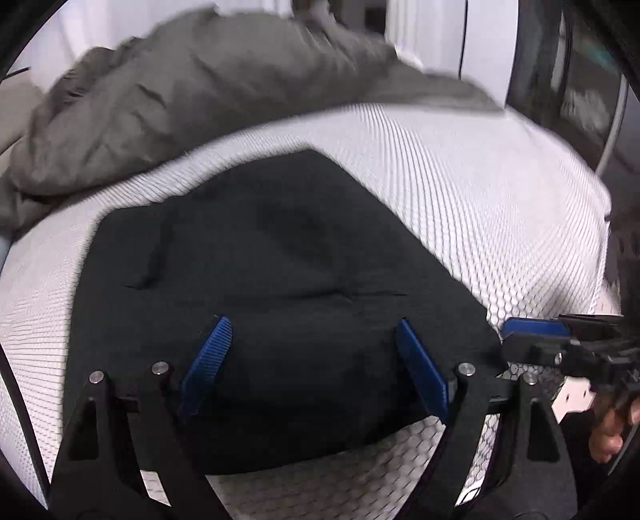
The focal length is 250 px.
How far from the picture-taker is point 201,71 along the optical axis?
0.999 ft

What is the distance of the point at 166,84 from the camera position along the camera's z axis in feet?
0.959

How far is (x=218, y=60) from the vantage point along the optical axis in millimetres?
312

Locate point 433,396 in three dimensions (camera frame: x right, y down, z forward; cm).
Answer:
(4.2, 4.9, 7.1)

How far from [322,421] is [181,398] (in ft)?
0.278

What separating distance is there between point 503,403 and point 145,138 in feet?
1.646

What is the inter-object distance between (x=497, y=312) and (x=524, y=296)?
0.048 meters

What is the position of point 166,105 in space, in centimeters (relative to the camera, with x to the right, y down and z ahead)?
(-25.1, -25.9, 30.2)

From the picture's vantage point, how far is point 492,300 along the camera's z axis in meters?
0.175

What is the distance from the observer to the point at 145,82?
0.940 ft

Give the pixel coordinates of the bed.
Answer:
(460,192)

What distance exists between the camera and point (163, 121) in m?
0.309

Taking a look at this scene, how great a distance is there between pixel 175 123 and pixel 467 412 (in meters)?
0.471

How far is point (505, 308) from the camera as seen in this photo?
168mm

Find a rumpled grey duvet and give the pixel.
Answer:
[192,100]

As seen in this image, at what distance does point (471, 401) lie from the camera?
0.185ft
